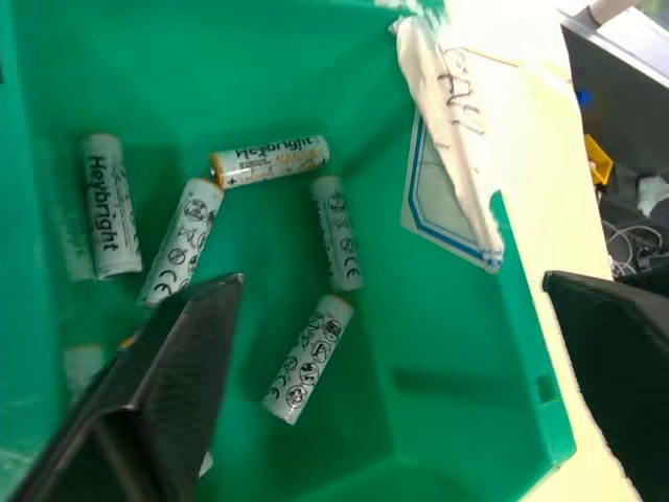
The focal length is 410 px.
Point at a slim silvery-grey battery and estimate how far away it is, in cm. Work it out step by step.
Position in the image: (115, 240)
Opposite edges: (97, 134), (120, 273)
Span in the image = √((120 - 97)² + (273 - 134)²) = 141 px
Actual span ≈ 5.4 cm
Distance from the camera = focal length × actual span / span in the image = 410 × 5.4 / 141 = 15.7 cm
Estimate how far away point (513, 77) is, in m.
0.36
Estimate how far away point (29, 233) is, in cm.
8.0
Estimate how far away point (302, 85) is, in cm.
16.6
